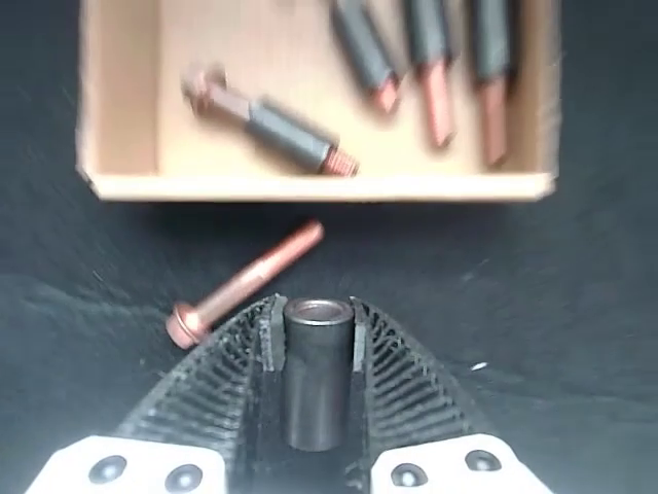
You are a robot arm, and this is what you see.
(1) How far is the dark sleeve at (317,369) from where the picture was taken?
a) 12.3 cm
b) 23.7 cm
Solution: a
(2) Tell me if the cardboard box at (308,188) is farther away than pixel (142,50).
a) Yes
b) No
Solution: b
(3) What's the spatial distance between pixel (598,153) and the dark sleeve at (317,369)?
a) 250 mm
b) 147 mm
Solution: b
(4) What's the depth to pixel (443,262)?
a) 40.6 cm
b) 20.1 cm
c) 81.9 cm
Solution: b
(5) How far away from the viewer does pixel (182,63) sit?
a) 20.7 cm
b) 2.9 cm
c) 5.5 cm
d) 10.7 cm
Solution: a
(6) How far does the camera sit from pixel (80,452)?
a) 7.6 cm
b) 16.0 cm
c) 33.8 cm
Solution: a
